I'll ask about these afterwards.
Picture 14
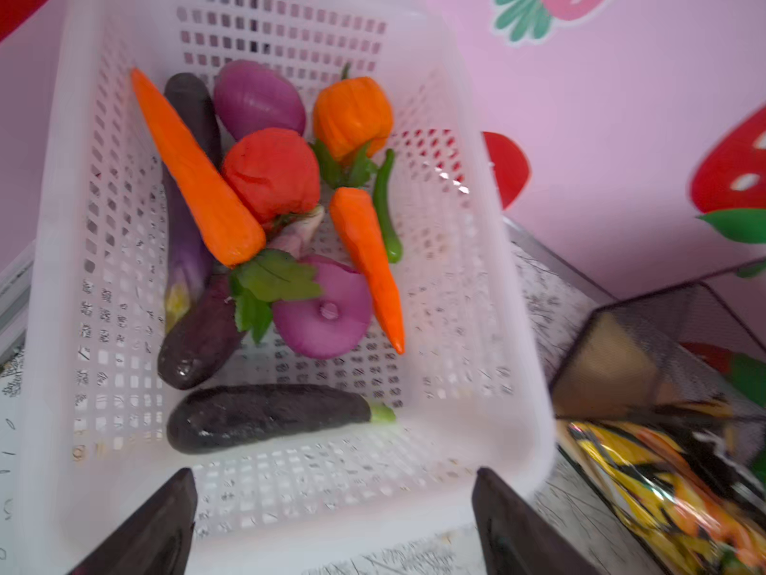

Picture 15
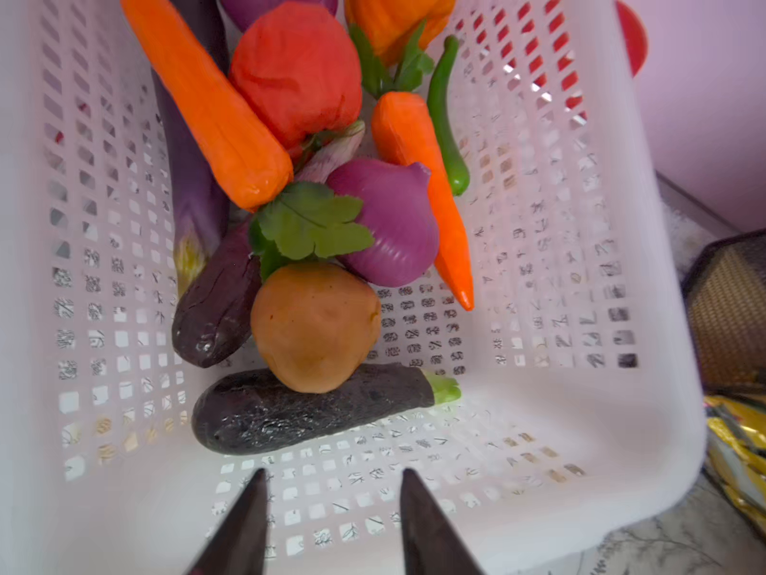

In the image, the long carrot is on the left.
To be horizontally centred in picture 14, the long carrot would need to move right.
